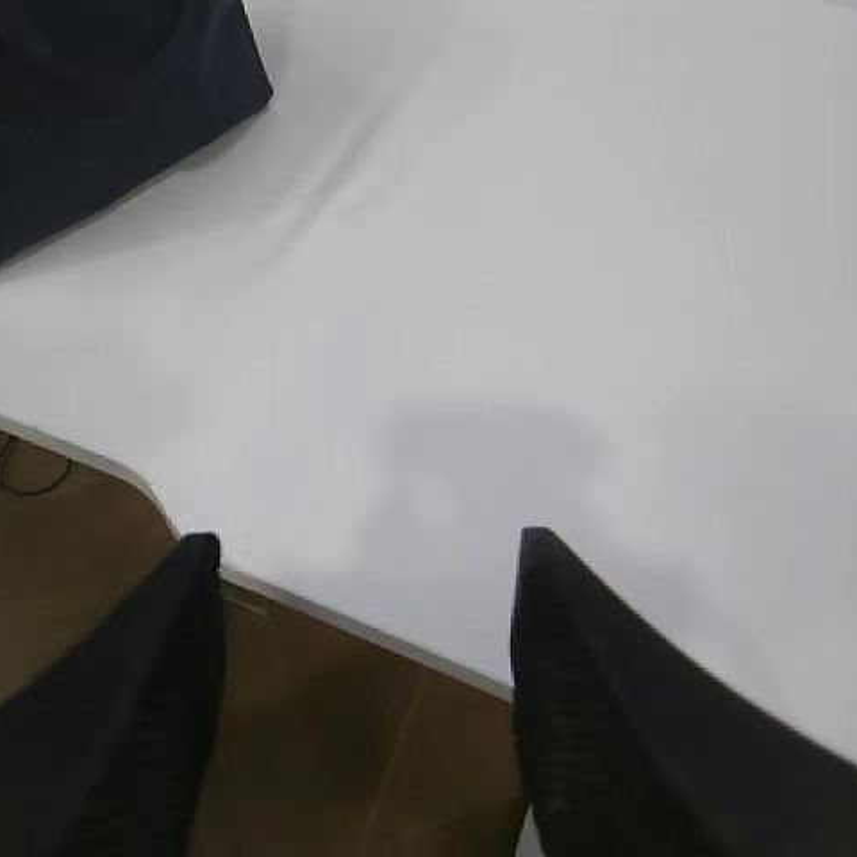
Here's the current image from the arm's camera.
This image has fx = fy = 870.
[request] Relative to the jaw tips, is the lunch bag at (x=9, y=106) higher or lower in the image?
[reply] In the image, the lunch bag at (x=9, y=106) appears higher than the jaw tips.
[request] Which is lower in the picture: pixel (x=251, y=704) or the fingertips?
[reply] In the picture, pixel (x=251, y=704) appears lower than the fingertips.
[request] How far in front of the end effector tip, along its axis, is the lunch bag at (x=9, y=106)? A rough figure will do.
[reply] Looking down the gripper's axis, the fingertips are behind the lunch bag at (x=9, y=106) by 31 centimeters.
